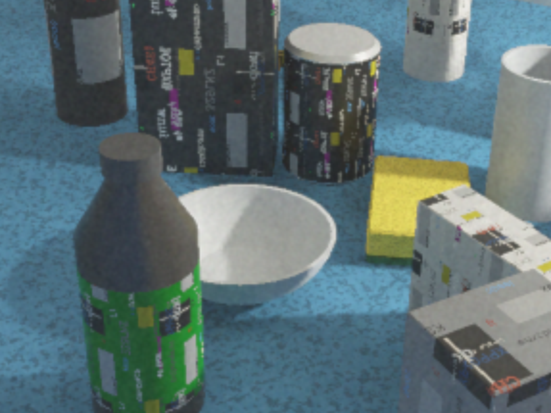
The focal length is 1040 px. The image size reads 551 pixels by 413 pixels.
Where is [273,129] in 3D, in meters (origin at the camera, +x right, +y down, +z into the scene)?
(-0.001, -0.060, 0.822)

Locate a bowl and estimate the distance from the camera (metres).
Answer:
[258,241], 0.743 metres

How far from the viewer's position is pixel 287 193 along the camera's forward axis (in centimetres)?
74.1

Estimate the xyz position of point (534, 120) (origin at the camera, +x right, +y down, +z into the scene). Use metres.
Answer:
(0.187, -0.063, 0.740)

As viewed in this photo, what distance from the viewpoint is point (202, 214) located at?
0.742 m

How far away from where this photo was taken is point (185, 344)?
565 millimetres

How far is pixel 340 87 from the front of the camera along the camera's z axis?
77.8cm

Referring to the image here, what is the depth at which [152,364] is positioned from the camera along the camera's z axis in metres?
0.559

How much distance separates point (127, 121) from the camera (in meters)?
0.918

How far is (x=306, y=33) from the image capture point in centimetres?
80.6

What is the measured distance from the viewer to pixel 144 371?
561 millimetres
